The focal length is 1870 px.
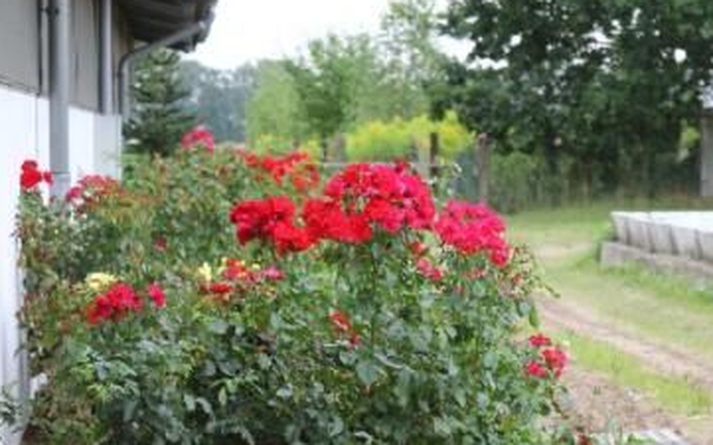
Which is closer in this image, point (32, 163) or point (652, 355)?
point (32, 163)

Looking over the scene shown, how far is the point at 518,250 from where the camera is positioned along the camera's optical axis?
586 cm

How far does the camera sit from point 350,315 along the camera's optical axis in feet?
17.5

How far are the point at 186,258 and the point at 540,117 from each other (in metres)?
24.2

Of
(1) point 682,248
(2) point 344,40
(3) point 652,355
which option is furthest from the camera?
(2) point 344,40

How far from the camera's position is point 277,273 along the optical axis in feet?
18.2

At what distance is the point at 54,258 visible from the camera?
27.3 feet

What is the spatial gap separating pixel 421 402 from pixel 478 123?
28476mm

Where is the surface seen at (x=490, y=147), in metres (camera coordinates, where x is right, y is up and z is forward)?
(2.44, 1.37, 33.97)

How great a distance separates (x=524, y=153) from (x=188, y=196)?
2435 cm

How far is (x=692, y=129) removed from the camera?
34792mm

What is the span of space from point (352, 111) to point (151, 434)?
169 feet

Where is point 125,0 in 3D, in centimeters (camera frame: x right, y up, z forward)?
(-234, 224, 1909)

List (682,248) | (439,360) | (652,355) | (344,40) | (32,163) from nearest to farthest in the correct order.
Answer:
(439,360) → (32,163) → (652,355) → (682,248) → (344,40)

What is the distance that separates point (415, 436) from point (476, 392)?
0.69 feet

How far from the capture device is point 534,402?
555cm

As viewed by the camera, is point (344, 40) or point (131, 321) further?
point (344, 40)

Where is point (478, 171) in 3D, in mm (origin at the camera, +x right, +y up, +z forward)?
(2231, 935, 33995)

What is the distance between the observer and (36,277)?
8.07 metres

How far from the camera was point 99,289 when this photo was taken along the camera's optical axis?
23.8ft

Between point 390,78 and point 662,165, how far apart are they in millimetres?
35077

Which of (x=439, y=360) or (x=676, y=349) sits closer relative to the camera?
(x=439, y=360)

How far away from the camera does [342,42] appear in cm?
6009
